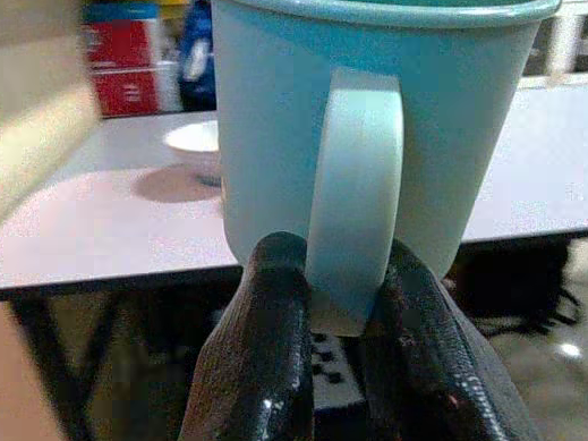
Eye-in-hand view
Q: Give me the range from the camera to pixel [479, 37].
A: 3.4 inches
Q: Report the depth value at pixel [395, 62].
A: 3.3 inches
Q: Could you figure out which of pixel [454, 73] and pixel [102, 22] is farther away?
A: pixel [102, 22]
